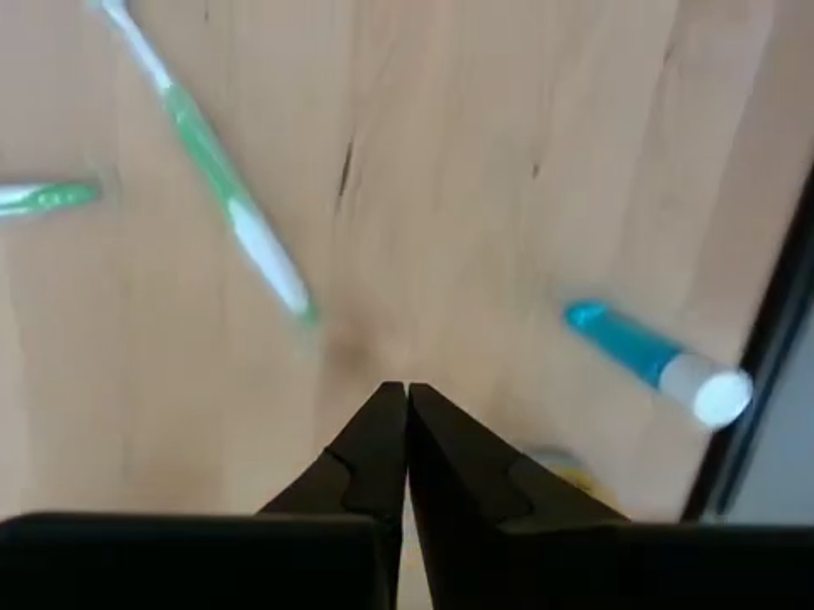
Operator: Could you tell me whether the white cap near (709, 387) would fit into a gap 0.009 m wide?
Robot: No
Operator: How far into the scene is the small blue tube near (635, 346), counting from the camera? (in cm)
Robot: Approximately 23.4 cm.
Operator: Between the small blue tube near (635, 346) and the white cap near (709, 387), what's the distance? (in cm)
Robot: They're about 4.0 cm apart.
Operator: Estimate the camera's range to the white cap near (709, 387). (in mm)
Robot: About 197 mm.
